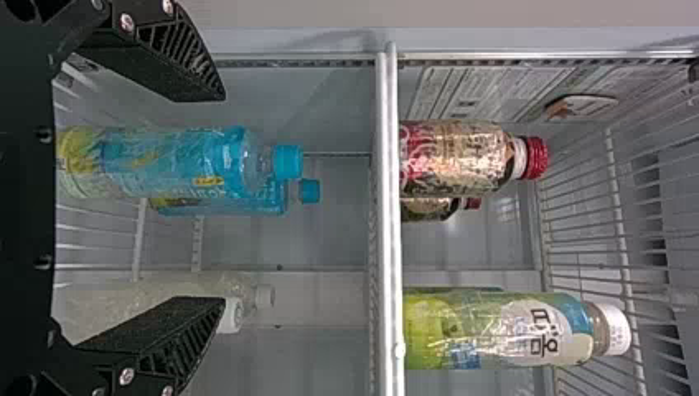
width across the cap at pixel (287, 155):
0.9 inches
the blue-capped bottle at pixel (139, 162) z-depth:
11.6 inches
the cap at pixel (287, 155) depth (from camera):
12.0 inches
